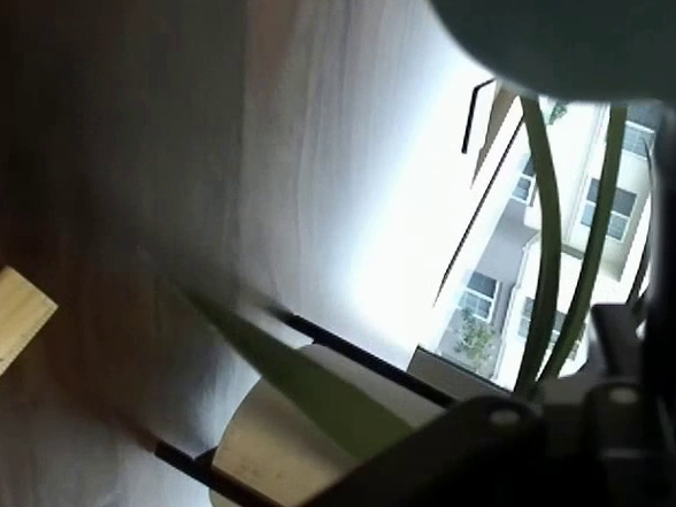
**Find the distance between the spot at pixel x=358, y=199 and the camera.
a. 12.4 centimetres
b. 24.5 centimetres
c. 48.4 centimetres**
c

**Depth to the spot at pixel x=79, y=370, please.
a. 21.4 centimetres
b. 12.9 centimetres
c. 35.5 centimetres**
c

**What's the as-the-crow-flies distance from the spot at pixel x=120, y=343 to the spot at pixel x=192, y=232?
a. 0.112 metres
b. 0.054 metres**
b

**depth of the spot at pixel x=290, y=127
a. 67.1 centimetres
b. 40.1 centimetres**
b

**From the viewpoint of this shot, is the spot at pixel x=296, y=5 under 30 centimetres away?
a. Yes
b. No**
b

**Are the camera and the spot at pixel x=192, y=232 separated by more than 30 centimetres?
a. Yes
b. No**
a

